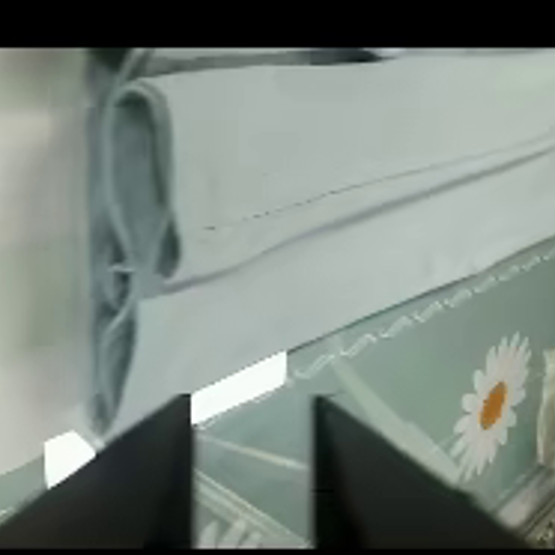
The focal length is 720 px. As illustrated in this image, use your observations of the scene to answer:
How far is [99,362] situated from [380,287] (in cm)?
17.7

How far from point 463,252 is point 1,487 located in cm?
30.7

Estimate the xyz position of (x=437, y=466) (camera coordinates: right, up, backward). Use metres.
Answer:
(0.114, -0.136, -0.509)

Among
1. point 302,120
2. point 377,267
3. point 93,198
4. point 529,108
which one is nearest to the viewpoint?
point 93,198

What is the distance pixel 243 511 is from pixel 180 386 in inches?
3.67

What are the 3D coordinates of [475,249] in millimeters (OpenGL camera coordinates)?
(126, 18, -458)

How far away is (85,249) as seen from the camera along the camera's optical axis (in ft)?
0.800

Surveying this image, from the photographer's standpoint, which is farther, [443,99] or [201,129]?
[443,99]

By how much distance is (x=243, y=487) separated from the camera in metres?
0.346

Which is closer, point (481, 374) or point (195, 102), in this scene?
point (195, 102)

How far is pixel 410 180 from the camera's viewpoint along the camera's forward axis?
1.246 ft

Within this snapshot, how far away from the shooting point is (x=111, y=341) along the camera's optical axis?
0.263 m

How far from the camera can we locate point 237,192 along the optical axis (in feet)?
0.952

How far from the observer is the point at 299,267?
33.2 cm

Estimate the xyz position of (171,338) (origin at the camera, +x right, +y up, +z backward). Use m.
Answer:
(-0.042, -0.024, -0.285)

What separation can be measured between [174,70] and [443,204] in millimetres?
208

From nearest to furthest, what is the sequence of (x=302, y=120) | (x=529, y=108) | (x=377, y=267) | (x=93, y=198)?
(x=93, y=198)
(x=302, y=120)
(x=377, y=267)
(x=529, y=108)

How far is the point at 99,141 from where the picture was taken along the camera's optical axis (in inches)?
9.36

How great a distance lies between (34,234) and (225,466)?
155mm

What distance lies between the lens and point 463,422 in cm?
52.1

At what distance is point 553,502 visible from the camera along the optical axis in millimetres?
734

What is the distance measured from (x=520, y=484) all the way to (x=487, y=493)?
0.072 meters
